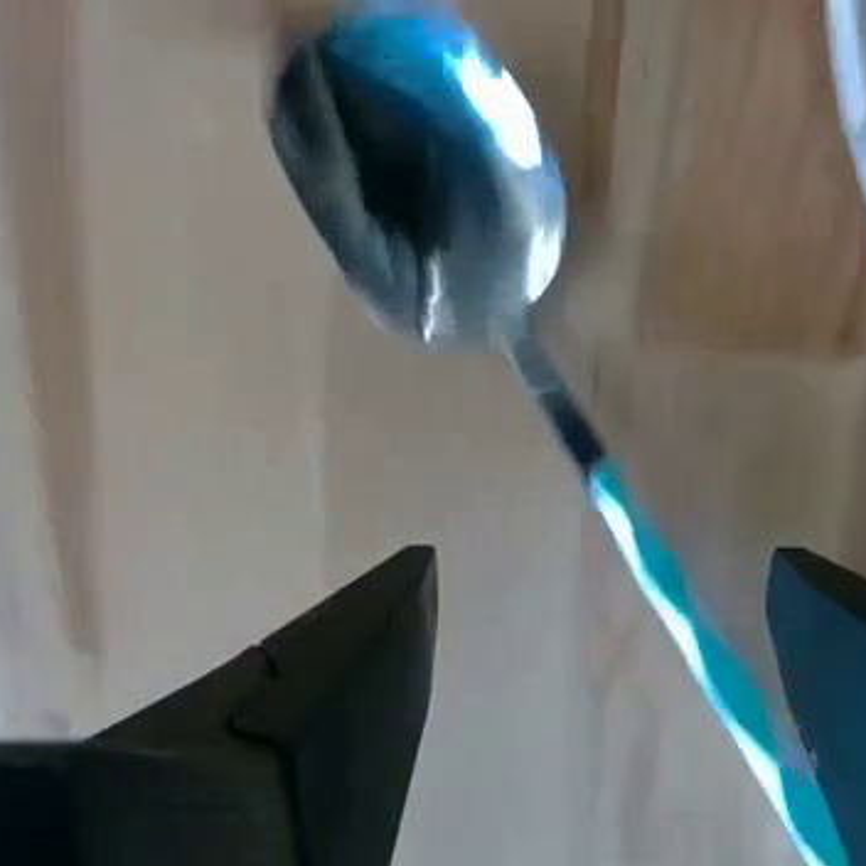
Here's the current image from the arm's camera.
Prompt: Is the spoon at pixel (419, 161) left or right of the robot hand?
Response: left

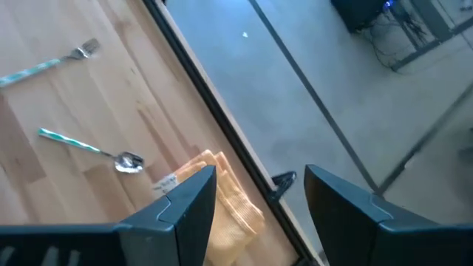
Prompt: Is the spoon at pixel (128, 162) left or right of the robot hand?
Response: left

